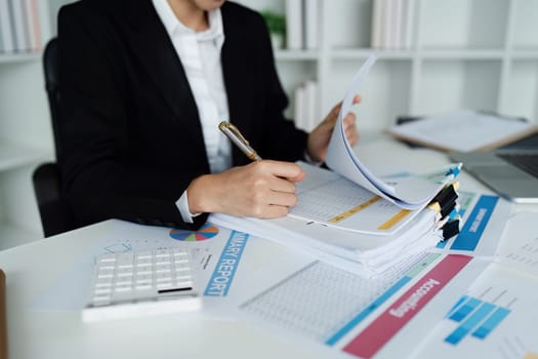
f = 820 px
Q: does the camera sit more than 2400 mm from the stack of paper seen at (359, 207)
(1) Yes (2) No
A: (2)
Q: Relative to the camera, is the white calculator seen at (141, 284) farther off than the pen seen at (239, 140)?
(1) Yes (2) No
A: (2)
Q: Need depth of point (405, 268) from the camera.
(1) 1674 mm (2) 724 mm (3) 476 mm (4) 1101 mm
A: (4)
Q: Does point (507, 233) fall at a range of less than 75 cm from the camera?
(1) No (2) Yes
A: (1)
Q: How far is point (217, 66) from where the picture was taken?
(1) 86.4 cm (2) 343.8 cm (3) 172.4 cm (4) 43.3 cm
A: (3)
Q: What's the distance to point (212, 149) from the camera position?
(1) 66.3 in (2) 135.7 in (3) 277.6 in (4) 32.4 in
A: (1)
